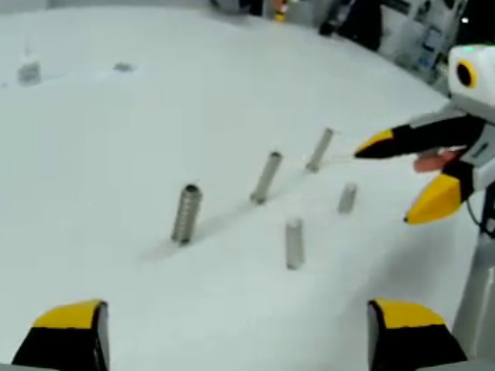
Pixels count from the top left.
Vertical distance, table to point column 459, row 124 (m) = 0.154
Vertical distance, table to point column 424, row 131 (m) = 0.126
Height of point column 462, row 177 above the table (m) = 0.139
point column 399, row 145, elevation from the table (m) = 0.099
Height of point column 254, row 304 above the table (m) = 0.000
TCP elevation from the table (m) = 0.090
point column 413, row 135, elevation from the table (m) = 0.116
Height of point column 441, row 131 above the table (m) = 0.137
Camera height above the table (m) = 0.202
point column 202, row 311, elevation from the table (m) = 0.000
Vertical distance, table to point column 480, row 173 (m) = 0.147
